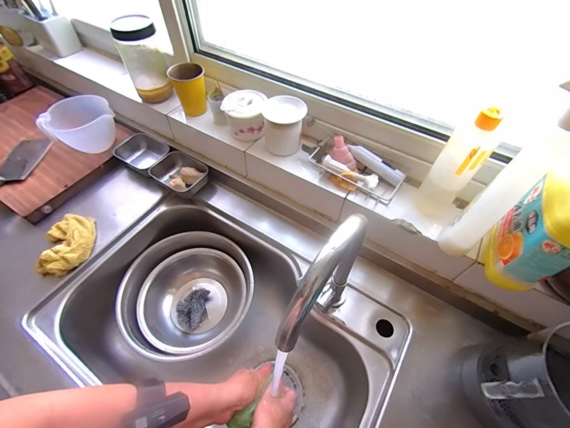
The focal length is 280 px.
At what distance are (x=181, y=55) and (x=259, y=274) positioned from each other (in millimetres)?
598

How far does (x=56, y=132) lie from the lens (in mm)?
681

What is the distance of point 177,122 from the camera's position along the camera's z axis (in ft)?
2.45

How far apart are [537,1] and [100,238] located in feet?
4.84

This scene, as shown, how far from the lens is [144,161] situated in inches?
32.53

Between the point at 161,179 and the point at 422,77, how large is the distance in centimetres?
104.5

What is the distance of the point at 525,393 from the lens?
14.75 inches

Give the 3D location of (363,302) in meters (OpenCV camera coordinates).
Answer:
(0.244, 0.275, 0.885)

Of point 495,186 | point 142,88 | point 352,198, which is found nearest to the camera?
point 495,186

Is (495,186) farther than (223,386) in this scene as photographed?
No

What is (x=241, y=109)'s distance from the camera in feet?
1.99

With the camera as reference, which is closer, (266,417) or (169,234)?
(266,417)

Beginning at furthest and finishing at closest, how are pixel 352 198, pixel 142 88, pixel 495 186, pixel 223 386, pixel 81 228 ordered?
pixel 142 88 → pixel 81 228 → pixel 352 198 → pixel 223 386 → pixel 495 186

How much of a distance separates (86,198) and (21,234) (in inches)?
6.56

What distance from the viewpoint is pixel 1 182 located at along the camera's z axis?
27.52 inches

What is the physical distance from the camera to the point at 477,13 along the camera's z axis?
969mm

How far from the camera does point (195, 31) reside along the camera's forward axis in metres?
0.69

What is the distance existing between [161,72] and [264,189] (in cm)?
39.5

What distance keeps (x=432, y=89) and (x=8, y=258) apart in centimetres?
145.8

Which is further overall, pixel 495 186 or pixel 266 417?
pixel 266 417

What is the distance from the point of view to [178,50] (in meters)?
0.70

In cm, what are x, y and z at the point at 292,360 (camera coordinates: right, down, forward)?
(1.7, 35.2, 68.1)

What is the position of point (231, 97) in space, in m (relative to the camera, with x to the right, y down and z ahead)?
(-0.120, -0.261, 0.636)
